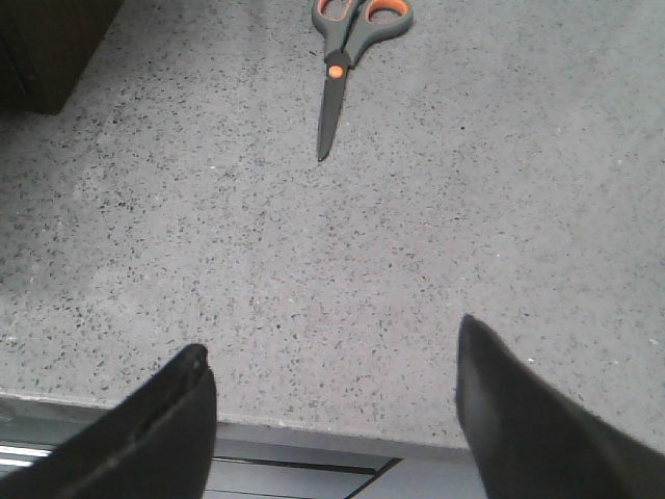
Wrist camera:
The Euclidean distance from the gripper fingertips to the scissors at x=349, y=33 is 34.2 cm.
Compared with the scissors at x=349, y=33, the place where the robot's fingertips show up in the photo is lower.
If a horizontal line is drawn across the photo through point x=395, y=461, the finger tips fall above it.
